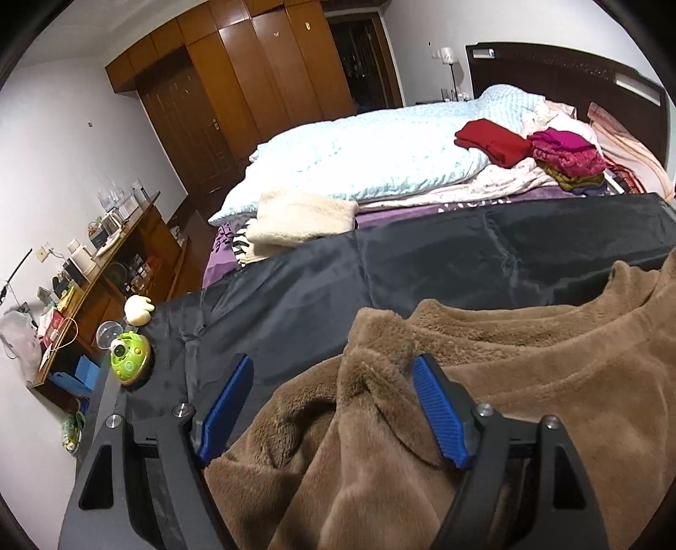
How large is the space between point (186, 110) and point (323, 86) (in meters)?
1.835

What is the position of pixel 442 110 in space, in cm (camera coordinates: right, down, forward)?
(67.7, -111.3, 122.6)

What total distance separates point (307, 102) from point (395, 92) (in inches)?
56.74

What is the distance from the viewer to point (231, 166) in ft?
10.101

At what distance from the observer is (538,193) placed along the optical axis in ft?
1.997

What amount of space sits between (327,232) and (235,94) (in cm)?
276.2

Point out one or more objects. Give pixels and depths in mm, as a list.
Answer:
- fleece [527,380]: 119 mm
- dark sheet [422,262]: 244 mm

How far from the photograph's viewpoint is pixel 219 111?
219.6 centimetres

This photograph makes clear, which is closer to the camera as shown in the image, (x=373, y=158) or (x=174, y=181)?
(x=373, y=158)

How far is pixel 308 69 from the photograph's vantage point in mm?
2070

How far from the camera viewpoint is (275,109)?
2330 mm

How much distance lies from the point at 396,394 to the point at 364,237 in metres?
0.201

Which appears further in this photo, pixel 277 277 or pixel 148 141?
pixel 148 141

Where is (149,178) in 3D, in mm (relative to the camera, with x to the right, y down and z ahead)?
(-2208, -1336, 2343)

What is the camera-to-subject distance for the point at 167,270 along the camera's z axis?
1.727m

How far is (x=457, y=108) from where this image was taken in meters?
1.212

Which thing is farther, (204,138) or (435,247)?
(204,138)

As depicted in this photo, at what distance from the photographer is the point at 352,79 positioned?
3151mm
